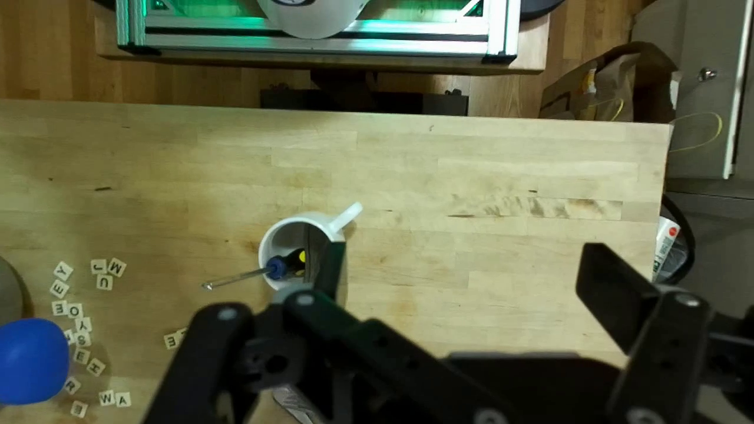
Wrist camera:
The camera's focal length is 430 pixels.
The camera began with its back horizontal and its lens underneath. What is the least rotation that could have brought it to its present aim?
roughly 7 deg

